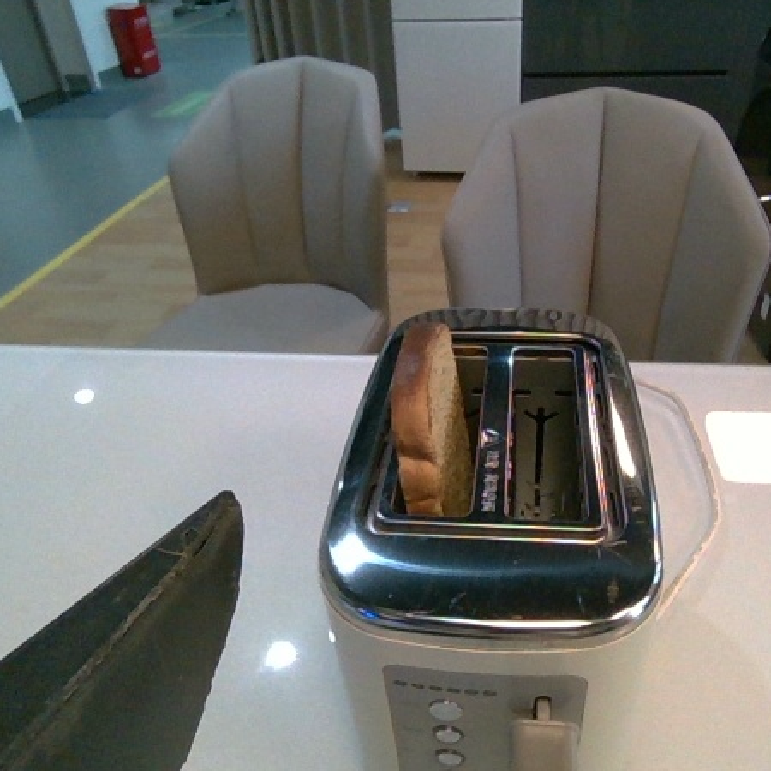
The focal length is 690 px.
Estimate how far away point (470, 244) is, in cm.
105.8
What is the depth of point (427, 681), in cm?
28.4
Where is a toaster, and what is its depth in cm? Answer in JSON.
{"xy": [492, 633], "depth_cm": 26.7}
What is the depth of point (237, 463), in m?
0.636
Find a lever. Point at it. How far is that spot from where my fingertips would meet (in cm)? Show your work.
Where the fingertips would meet: at (519, 521), depth ≈ 10.0 cm
Lever: at (540, 727), depth ≈ 28.5 cm
Forward = object depth - fingertip depth = 28.5 - 10.0 = 18.5 cm
Right of the fingertips ≈ 2.3 cm
Down from the fingertips ≈ 12.8 cm
Distance = sqrt(forward^2 + right^2 + down^2) = sqrt(18.5^2 + 2.3^2 + 12.8^2) = 22.6 cm
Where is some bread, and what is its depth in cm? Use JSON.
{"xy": [429, 420], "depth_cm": 32.9}
